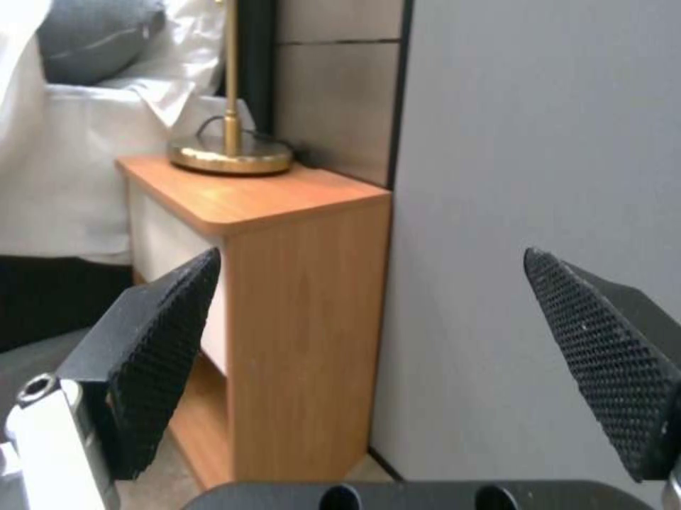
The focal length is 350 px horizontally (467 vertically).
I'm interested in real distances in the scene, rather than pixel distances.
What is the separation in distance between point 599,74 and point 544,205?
0.423ft

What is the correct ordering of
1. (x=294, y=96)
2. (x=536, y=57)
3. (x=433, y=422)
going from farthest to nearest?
(x=294, y=96) > (x=433, y=422) > (x=536, y=57)

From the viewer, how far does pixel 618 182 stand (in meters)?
0.402

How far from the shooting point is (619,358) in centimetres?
8.0

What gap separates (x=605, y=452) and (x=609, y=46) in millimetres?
391

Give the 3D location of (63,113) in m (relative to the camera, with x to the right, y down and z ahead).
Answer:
(-0.465, -0.177, 0.575)

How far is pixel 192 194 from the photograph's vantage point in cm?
49.6

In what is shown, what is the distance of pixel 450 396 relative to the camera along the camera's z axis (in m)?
0.616

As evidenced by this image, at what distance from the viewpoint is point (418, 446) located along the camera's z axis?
68.8cm

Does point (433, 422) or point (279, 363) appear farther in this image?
point (433, 422)

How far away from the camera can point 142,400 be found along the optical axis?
0.080 metres

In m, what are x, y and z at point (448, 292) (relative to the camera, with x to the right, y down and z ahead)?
(0.184, 0.049, 0.586)

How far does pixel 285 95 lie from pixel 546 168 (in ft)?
1.871

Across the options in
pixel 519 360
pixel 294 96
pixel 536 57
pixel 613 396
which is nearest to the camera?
pixel 613 396

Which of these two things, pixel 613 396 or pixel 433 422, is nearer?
pixel 613 396

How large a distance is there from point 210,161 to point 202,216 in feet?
0.622

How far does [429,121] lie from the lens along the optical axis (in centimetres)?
55.8

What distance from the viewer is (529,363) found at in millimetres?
510

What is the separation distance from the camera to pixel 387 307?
686mm

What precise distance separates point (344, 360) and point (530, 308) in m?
0.326

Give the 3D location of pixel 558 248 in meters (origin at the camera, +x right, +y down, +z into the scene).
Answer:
(0.292, -0.005, 0.458)

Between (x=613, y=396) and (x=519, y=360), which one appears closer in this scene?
(x=613, y=396)

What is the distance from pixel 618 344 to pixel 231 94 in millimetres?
681
